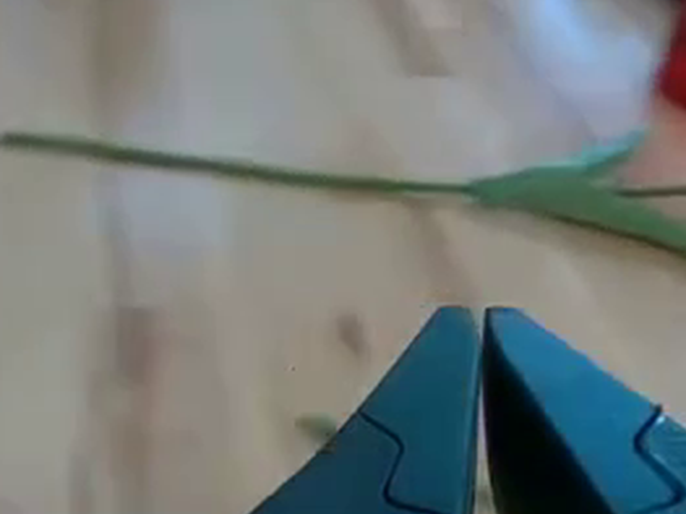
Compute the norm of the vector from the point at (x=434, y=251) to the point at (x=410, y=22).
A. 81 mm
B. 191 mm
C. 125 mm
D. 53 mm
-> B
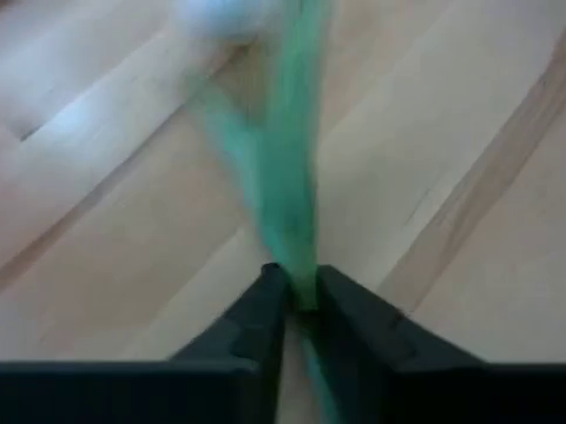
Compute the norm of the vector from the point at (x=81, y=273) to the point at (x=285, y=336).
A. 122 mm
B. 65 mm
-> B
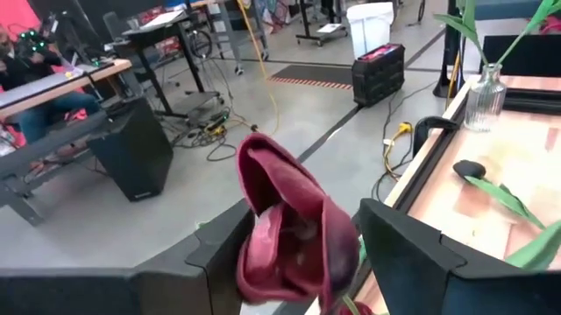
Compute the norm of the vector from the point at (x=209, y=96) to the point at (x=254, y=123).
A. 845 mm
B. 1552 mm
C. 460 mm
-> A
